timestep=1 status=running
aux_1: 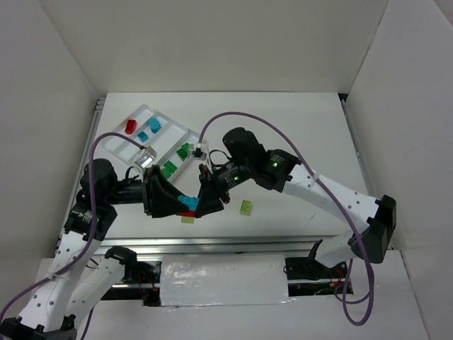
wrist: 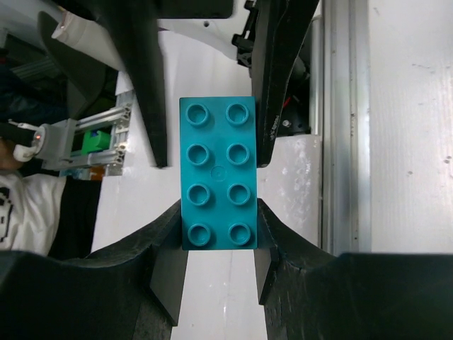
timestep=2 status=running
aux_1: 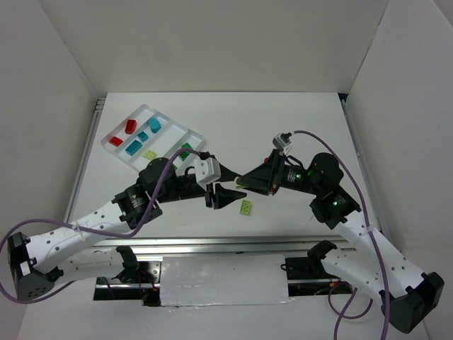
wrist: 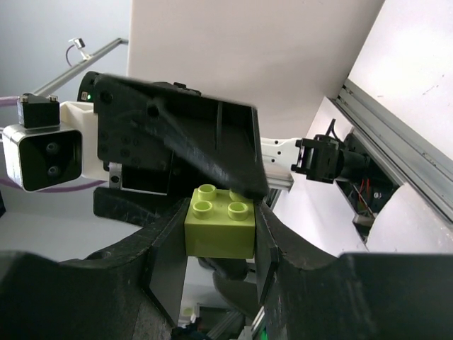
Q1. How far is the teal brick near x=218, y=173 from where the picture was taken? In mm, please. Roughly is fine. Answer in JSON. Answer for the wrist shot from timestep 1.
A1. {"estimate_mm": 112}

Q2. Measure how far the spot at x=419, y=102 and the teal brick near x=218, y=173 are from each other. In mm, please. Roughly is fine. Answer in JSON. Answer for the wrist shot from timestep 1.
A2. {"estimate_mm": 354}

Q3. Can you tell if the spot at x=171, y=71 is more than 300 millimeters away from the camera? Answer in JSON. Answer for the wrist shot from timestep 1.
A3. {"estimate": true}

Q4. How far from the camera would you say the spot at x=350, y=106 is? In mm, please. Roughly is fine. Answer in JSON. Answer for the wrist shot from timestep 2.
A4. {"estimate_mm": 673}

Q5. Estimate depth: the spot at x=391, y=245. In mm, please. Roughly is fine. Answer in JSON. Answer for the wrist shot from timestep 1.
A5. {"estimate_mm": 339}

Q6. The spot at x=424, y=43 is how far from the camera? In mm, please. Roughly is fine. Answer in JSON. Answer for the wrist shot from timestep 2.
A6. {"estimate_mm": 471}

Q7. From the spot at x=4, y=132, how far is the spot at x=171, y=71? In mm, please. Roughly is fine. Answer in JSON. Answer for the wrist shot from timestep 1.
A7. {"estimate_mm": 550}

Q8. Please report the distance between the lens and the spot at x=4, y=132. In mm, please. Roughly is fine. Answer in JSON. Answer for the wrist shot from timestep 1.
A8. {"estimate_mm": 801}

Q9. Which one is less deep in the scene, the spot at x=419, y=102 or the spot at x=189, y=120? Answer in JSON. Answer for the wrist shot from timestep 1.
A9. {"estimate": "spot at x=189, y=120"}

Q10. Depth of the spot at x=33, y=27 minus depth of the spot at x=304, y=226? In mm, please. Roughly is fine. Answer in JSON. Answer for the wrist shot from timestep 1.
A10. {"estimate_mm": 1813}

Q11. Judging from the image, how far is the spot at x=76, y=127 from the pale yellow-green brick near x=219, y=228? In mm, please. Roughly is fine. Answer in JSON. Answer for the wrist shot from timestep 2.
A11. {"estimate_mm": 148}

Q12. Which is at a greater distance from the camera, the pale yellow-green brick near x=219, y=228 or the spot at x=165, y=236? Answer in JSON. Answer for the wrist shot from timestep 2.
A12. {"estimate": "pale yellow-green brick near x=219, y=228"}

